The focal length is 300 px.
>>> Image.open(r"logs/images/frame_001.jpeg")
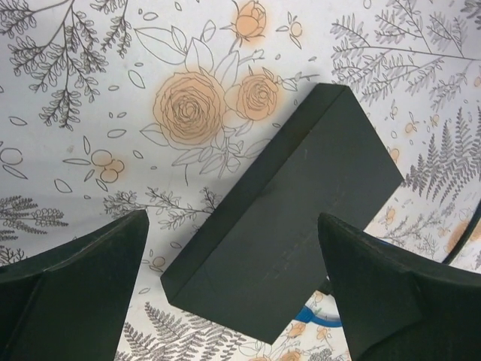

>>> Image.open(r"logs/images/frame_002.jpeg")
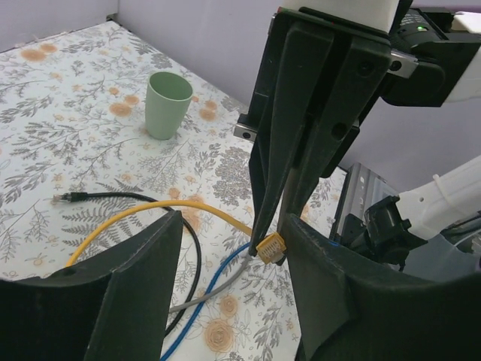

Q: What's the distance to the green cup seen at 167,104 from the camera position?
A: About 47.9 cm
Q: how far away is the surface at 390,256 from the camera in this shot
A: About 45.8 cm
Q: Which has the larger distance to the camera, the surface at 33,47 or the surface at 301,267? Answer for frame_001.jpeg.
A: The surface at 301,267
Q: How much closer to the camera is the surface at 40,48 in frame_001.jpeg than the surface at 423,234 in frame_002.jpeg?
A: 30.5 cm
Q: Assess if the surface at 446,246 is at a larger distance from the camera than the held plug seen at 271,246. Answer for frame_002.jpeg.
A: Yes
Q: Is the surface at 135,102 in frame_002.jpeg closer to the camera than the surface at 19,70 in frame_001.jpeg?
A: No
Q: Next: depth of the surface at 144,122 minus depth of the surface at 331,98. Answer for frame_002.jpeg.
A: About 41.9 cm
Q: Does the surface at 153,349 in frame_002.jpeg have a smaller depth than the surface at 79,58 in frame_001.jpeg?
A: Yes
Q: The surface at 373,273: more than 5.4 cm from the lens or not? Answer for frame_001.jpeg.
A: Yes
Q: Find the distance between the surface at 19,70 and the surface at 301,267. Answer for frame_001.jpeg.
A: About 18.7 cm
